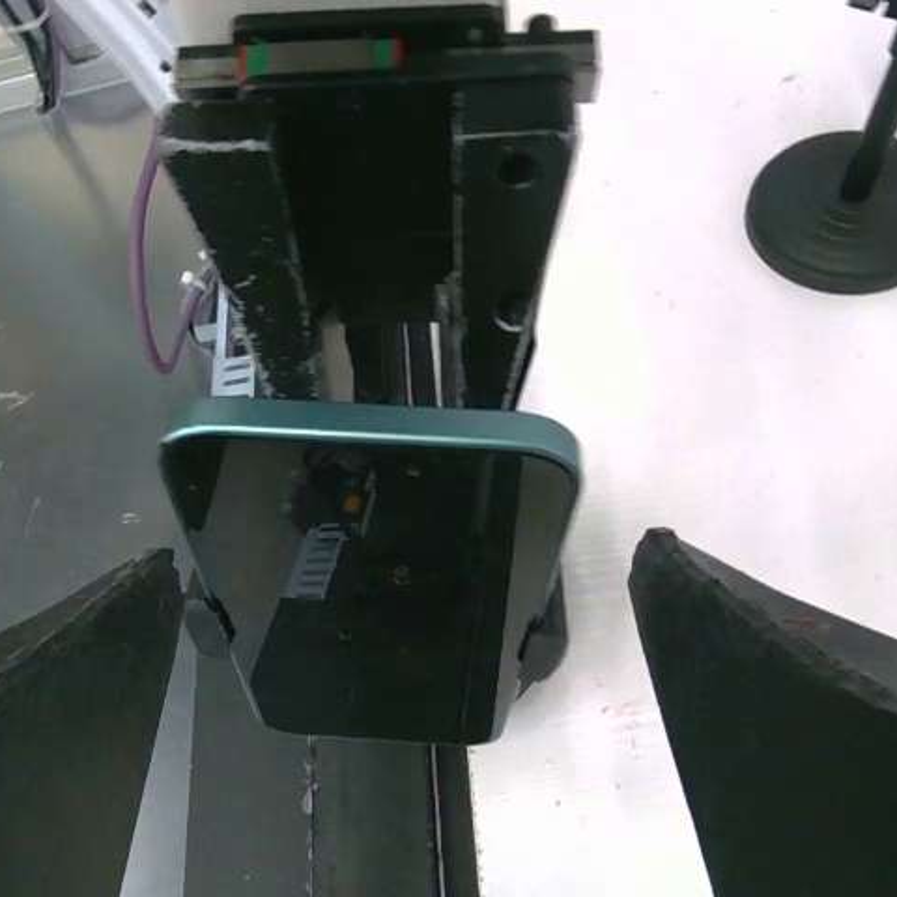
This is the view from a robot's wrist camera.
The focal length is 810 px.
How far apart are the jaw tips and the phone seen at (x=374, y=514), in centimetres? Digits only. 1.0
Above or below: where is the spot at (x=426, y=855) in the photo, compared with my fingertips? below
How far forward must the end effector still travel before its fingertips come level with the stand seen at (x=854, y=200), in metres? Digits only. 0.329
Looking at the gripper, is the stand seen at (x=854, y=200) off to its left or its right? right
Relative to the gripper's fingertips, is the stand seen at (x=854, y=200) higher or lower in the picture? higher
